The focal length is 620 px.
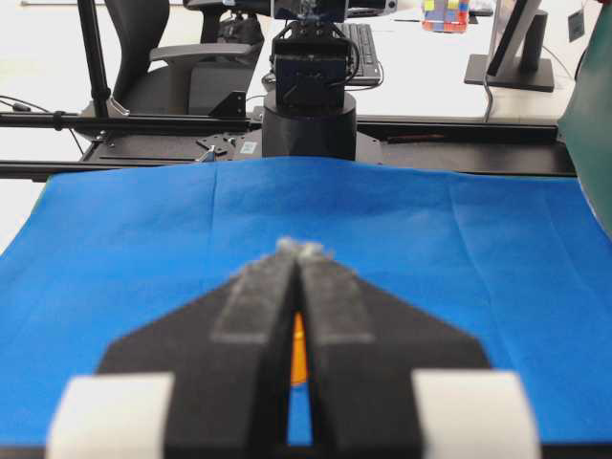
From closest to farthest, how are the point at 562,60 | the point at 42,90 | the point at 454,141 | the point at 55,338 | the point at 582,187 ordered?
the point at 55,338 → the point at 582,187 → the point at 454,141 → the point at 562,60 → the point at 42,90

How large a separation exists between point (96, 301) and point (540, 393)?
0.409m

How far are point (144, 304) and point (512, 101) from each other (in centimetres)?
81.2

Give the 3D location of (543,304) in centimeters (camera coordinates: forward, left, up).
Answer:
(60.3, -23.4, -6.4)

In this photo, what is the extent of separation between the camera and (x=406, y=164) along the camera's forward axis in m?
0.880

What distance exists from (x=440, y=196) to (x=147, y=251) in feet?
1.162

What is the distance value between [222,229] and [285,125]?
0.152 metres

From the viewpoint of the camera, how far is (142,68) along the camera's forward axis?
169.2 centimetres

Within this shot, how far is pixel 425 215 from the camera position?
73.3 centimetres

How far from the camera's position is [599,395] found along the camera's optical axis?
0.506 meters

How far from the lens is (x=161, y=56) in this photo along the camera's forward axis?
4.877 feet

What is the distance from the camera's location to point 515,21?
3.624ft

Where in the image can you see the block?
(298,349)

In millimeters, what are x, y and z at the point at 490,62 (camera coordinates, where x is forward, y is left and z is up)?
(1206, -365, 341)

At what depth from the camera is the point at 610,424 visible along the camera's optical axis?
0.482 meters

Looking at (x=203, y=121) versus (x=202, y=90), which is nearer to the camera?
(x=203, y=121)

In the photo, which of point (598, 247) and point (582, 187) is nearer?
point (598, 247)

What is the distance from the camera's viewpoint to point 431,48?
4.635ft
